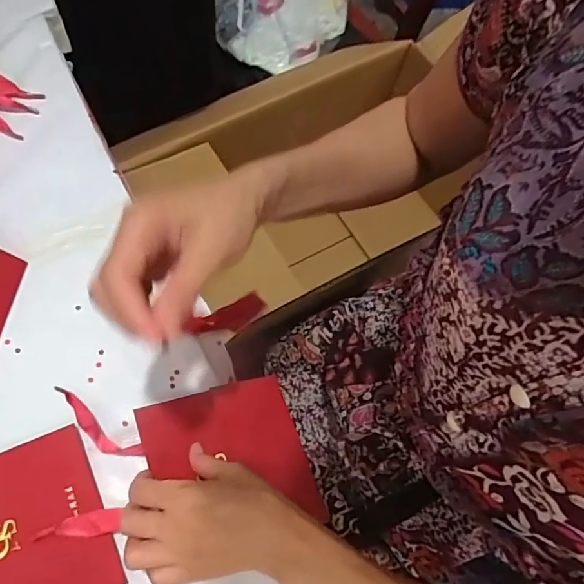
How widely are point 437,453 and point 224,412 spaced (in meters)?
0.18

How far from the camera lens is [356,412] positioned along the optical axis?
45.6 centimetres

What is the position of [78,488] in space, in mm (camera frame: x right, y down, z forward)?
(-181, 167, 380)

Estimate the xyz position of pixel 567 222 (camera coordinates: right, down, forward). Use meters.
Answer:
(0.115, -0.027, 0.239)

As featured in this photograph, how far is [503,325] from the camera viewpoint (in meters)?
0.26

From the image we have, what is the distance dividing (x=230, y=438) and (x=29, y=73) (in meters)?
0.47

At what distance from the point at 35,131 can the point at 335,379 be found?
0.43 m

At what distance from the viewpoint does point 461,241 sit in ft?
0.92

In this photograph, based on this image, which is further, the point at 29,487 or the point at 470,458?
the point at 29,487

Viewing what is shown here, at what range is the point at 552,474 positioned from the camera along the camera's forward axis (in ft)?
0.81

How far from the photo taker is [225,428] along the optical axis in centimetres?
42.3

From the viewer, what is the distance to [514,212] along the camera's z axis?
0.830ft

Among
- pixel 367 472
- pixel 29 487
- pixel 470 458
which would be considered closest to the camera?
pixel 470 458

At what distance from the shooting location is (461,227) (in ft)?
0.93

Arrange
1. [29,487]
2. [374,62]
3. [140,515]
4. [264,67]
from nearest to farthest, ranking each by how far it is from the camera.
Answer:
[140,515]
[29,487]
[374,62]
[264,67]

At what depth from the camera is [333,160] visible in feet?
1.26

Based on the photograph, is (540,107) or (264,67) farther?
(264,67)

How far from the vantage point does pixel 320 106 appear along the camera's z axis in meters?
0.95

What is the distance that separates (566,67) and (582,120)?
2.2 centimetres

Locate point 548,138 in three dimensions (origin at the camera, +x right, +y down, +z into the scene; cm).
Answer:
(10.6, -6.3, 24.2)

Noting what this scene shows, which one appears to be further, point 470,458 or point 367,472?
point 367,472

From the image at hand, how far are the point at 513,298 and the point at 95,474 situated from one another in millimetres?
337

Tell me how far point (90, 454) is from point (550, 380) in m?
0.34
